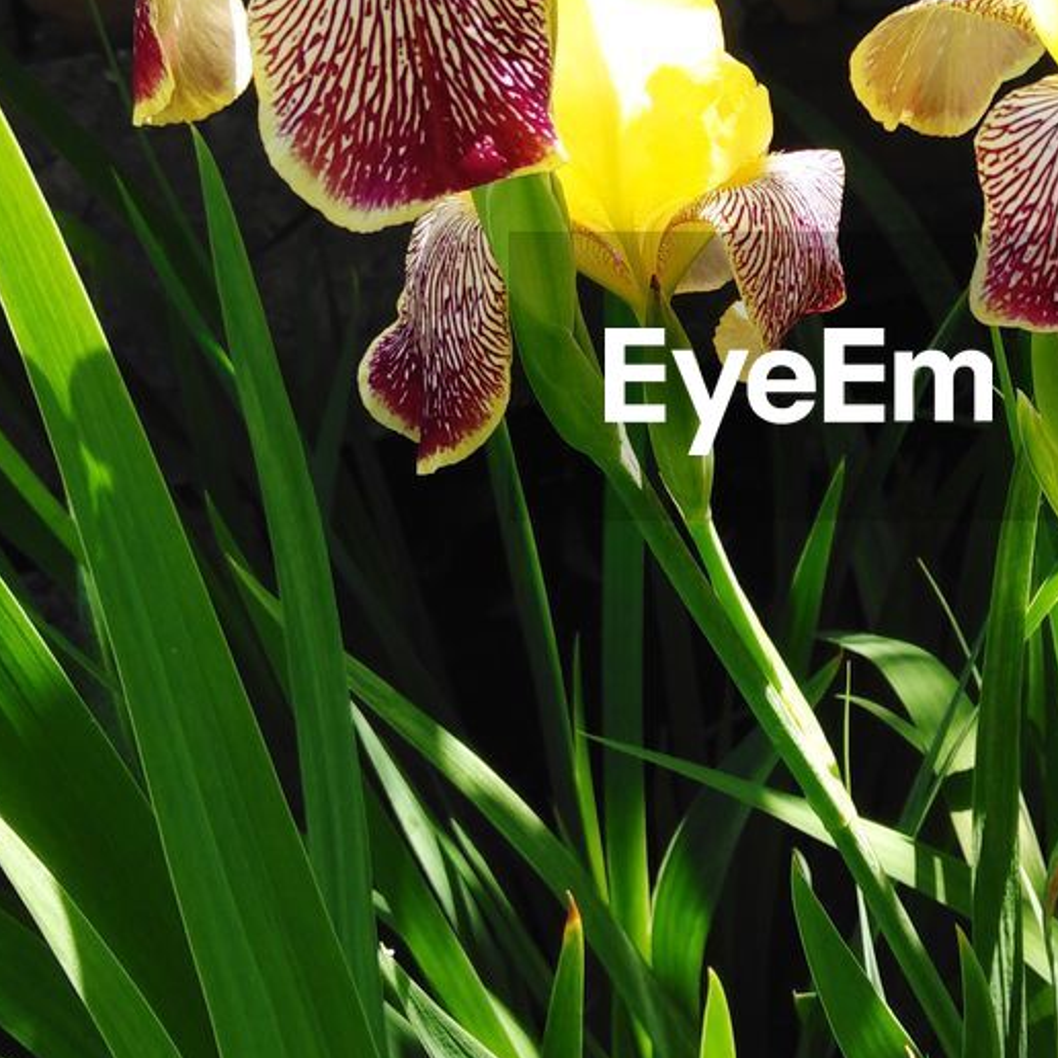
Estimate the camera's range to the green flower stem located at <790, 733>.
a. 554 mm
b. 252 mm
a. 554 mm
